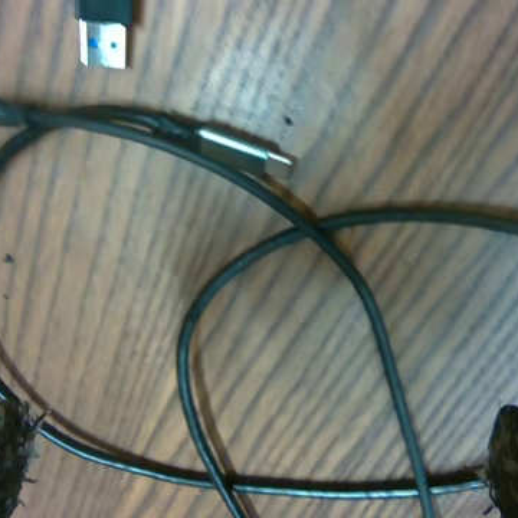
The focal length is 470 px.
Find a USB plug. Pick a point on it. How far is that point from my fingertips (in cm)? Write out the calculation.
Where the fingertips would meet: at (265, 428), depth: about 9.5 cm
USB plug: at (108, 52), depth: about 14.1 cm
Ahead = object depth - fingertip depth = 14.1 - 9.5 = 4.6 cm
Right of the fingertips: about -4.8 cm
Down from the fingertips: about -9.7 cm
Distance = sqrt(ahead^2 + right^2 + down^2) = sqrt(4.6^2 + (-4.8)^2 + (-9.7)^2) = 11.8 cm
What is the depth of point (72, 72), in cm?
14.8
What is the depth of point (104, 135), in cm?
15.3
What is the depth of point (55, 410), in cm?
19.2
